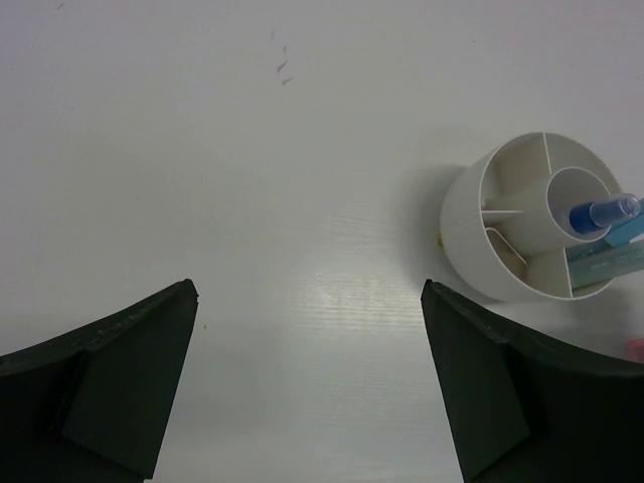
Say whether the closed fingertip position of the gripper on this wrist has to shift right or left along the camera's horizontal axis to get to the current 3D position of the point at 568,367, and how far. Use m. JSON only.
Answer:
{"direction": "right", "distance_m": 0.048}

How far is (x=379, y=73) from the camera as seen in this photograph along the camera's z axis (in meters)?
0.434

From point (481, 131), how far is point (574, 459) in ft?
1.422

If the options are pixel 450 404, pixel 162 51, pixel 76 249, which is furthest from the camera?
pixel 162 51

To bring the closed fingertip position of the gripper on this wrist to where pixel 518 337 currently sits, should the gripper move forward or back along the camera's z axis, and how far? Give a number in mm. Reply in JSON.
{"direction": "back", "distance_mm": 60}

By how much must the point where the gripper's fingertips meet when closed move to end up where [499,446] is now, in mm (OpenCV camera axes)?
(45, 27, -62)

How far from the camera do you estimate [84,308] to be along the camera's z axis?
0.331 metres

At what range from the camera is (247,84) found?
40.1 centimetres

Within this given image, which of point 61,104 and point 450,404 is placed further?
point 61,104

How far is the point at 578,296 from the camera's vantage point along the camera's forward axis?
12.77 inches

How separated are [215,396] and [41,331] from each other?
0.152 metres

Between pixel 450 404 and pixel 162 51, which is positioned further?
pixel 162 51

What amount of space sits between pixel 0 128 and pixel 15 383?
39.1 cm

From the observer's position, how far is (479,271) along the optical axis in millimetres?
342

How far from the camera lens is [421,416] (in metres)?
0.366

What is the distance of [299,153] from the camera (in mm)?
397

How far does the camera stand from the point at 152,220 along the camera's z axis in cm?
35.6

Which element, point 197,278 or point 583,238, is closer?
point 583,238

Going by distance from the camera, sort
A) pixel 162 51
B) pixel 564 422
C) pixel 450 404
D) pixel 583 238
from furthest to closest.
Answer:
pixel 162 51 → pixel 583 238 → pixel 450 404 → pixel 564 422

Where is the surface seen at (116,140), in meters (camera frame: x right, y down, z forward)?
(-0.195, -0.095, 0.365)

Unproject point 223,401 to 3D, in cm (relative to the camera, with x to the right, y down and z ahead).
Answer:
(-8.7, 13.7, 33.7)

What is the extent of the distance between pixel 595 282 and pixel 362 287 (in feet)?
0.655

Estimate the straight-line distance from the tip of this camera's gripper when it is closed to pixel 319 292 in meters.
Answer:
0.225

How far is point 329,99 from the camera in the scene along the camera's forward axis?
1.365ft

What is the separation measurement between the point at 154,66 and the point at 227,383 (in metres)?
0.311

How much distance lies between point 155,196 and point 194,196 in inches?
1.37

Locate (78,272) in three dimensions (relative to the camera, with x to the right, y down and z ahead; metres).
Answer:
(-0.212, 0.026, 0.335)
